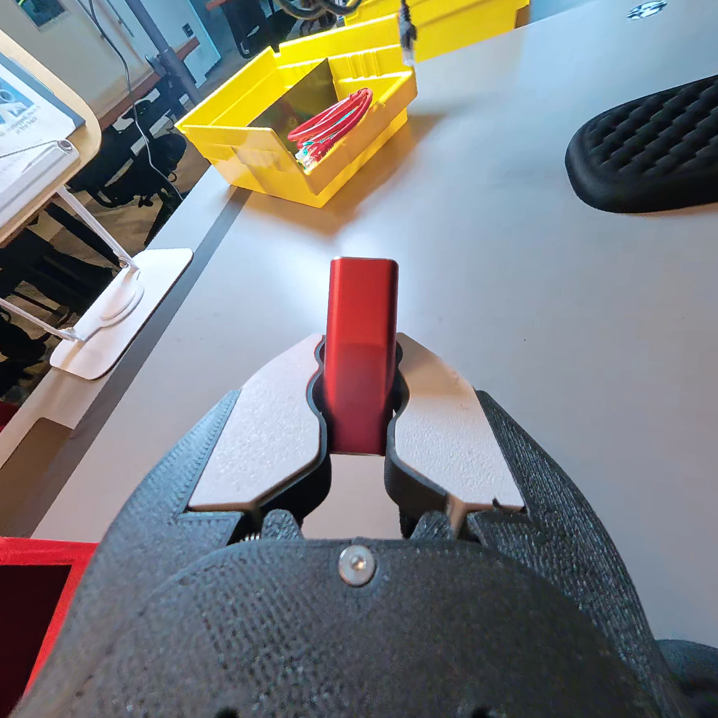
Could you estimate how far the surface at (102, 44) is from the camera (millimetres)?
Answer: 3565
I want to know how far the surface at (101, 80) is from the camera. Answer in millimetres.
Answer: 3639
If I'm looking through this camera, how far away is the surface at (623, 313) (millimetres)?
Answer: 197
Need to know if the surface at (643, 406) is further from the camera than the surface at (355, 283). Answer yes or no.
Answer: Yes.
